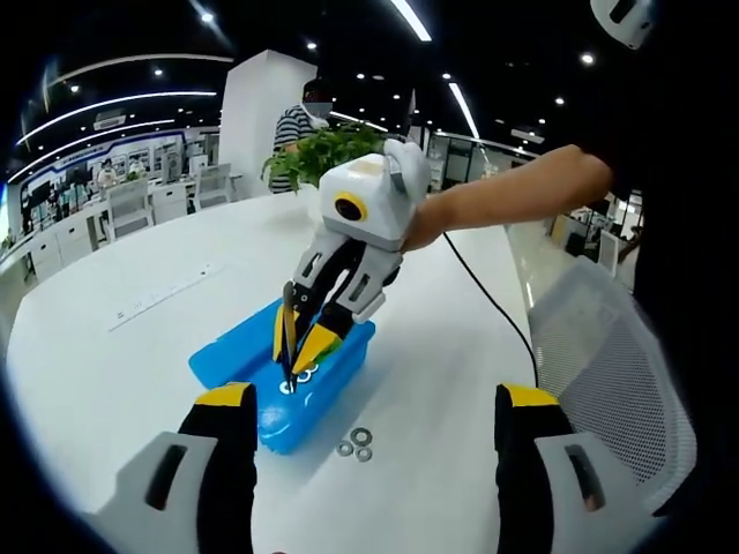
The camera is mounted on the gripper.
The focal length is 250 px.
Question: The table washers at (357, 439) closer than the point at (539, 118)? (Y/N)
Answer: Y

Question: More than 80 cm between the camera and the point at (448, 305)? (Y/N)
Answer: N

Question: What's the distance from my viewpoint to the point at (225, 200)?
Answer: 237.9 cm

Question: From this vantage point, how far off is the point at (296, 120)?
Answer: 123.7 cm

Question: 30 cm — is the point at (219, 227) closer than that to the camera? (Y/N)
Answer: N

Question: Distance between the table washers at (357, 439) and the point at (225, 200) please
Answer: 299.1 cm

